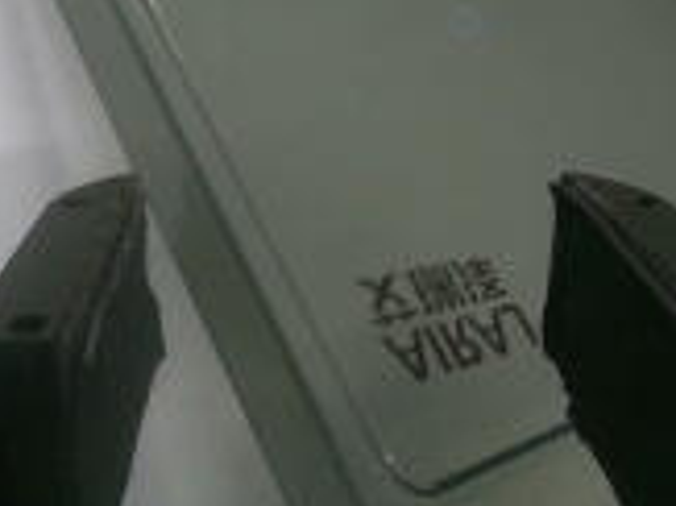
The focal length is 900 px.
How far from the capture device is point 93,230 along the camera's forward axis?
0.080m

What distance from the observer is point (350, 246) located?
5.05 inches

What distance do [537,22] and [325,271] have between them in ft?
0.325

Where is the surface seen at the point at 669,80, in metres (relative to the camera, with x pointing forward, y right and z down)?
(0.218, 0.079, -0.041)

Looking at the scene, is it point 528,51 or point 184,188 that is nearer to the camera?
point 184,188

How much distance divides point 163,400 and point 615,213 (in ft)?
0.191

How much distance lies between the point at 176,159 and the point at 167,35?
0.115 ft

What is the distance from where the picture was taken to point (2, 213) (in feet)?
0.357

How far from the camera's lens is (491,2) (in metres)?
0.187

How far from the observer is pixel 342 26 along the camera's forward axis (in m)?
0.155

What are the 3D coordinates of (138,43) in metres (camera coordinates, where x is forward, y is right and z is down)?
(0.100, -0.023, -0.024)

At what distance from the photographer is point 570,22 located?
7.99 inches

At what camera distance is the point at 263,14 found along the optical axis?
14.2cm

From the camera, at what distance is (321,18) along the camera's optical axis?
5.99 inches

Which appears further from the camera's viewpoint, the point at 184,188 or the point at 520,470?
the point at 520,470

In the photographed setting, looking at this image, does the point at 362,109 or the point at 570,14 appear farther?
the point at 570,14

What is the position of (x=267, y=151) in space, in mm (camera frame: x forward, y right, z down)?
(127, -10, -14)

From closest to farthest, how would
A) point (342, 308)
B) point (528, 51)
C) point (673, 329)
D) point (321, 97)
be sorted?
point (673, 329), point (342, 308), point (321, 97), point (528, 51)

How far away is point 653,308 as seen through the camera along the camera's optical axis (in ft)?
0.246

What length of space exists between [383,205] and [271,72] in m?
0.027

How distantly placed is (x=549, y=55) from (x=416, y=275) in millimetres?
79

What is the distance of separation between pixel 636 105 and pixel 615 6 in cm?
3.1

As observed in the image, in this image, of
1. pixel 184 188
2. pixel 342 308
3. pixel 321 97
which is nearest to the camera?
pixel 184 188
